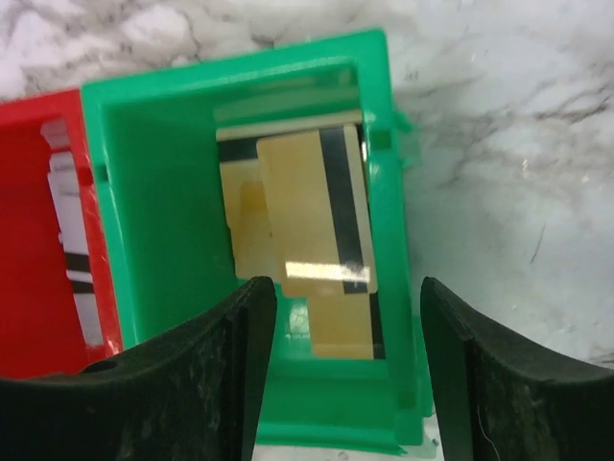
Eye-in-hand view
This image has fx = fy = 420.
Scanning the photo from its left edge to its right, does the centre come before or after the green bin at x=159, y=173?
After.
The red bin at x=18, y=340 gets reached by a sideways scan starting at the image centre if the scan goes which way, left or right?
Left.
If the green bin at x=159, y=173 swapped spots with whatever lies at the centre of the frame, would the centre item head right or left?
Left.
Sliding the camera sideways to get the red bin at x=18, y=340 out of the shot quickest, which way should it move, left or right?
Right.
